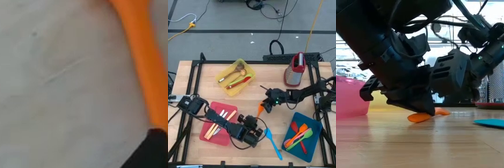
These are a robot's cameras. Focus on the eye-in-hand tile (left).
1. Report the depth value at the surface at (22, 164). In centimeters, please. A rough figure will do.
10cm.
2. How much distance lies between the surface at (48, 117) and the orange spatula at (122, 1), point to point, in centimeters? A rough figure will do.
approx 4cm
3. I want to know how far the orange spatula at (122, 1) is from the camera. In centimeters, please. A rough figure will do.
Its depth is about 11cm.
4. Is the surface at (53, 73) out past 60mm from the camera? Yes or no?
Yes
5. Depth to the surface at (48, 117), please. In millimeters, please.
The depth is 100mm.
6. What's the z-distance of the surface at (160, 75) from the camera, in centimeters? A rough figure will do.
Depth: 10cm.
